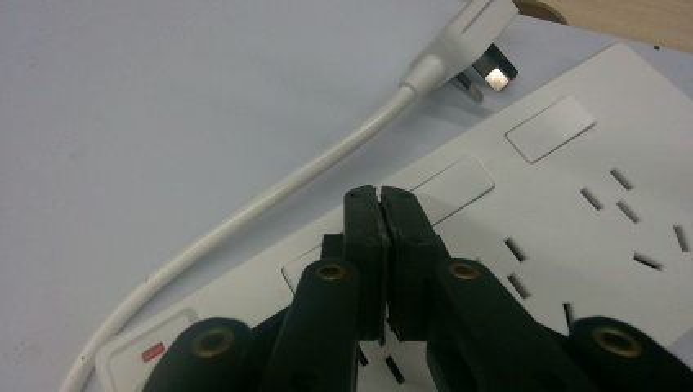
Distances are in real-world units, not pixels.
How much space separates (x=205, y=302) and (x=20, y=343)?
8.5cm

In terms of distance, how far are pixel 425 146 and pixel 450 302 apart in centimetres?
9.7

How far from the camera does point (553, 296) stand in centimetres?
10.2

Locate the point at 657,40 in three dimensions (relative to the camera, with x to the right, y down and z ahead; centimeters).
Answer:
(16.2, -8.1, 18.3)

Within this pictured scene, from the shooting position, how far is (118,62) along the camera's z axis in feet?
0.579

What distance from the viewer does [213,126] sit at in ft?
0.525

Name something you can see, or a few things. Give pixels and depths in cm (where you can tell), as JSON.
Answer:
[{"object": "cord", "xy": [270, 203]}, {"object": "strip", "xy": [572, 203], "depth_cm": 11.0}]

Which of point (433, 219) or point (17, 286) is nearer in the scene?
point (433, 219)

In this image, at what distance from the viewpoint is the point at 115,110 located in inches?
6.55

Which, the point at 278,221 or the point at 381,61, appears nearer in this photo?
the point at 278,221

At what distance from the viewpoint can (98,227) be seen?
146mm

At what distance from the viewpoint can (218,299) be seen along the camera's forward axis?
4.23 inches

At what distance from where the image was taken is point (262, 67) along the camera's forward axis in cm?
17.0

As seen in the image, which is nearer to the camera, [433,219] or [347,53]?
[433,219]

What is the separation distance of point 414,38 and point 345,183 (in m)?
0.082

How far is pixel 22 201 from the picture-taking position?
152mm

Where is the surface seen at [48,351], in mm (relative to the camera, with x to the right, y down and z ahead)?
(-110, 57, 130)

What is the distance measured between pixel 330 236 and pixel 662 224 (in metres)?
0.101
